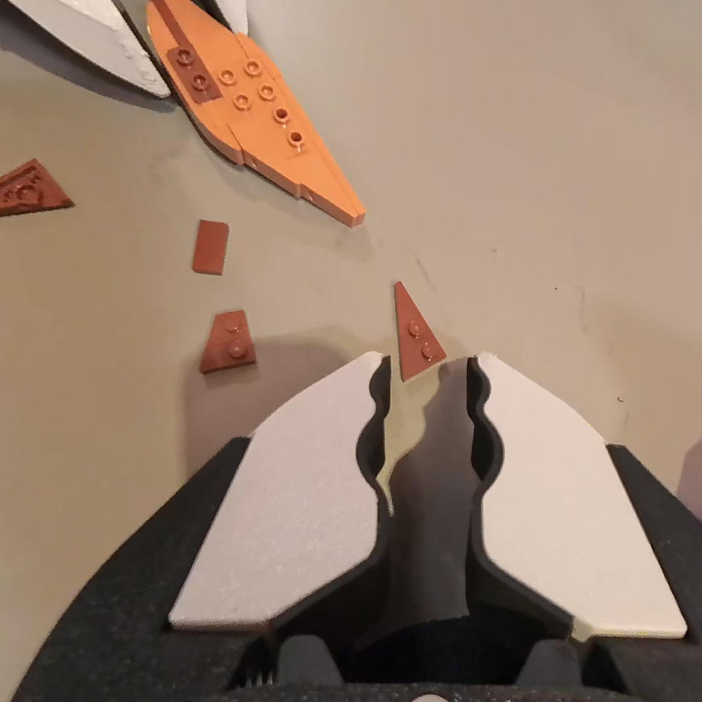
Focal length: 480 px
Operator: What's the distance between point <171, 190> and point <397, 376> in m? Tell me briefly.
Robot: Straight-line distance, point <171, 190> to point <397, 376>: 0.090 metres.
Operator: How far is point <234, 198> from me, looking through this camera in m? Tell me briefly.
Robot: The camera is separated from point <234, 198> by 0.164 metres.
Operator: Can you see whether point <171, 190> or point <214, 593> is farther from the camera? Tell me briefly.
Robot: Of point <171, 190> and point <214, 593>, the camera is farther from point <171, 190>.
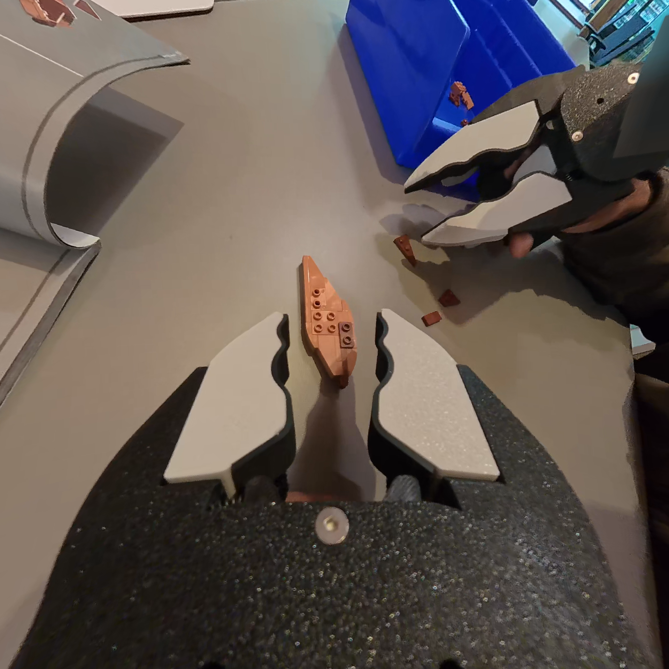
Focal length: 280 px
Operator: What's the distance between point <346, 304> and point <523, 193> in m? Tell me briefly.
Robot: Straight-line distance, point <346, 304> to point <523, 193>: 0.140 metres.
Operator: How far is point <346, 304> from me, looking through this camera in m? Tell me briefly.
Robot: The camera is separated from point <346, 304> by 0.174 metres.
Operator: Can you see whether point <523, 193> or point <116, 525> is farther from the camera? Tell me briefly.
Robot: Of point <523, 193> and point <116, 525>, the camera is farther from point <523, 193>.
